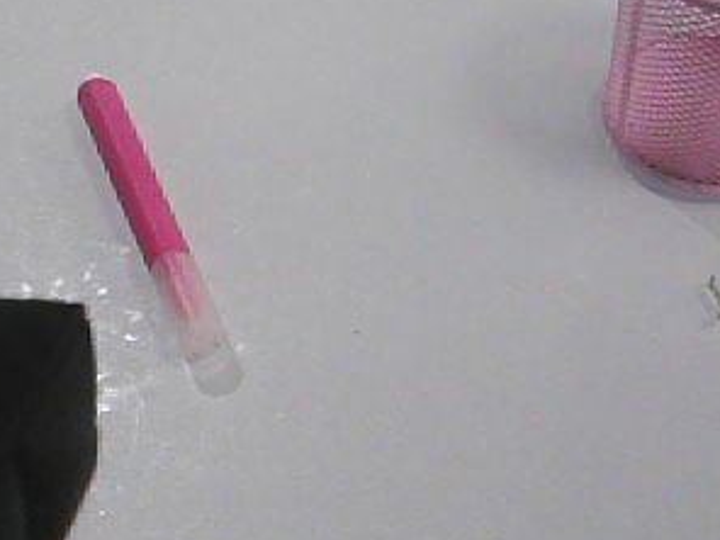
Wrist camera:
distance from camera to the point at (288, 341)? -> 0.415 meters
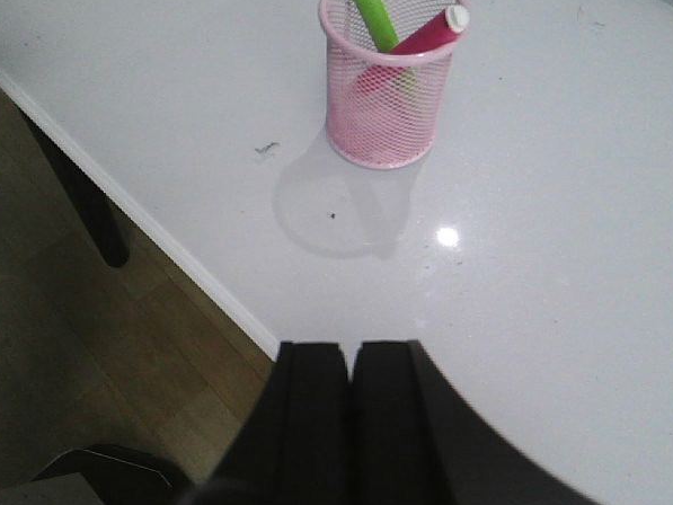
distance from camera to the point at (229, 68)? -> 0.439 meters
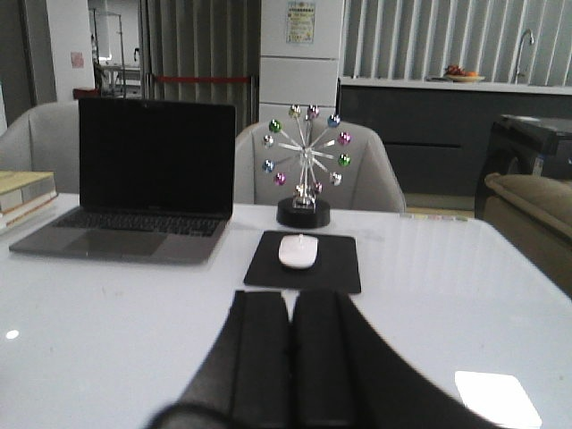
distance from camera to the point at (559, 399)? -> 0.416 meters
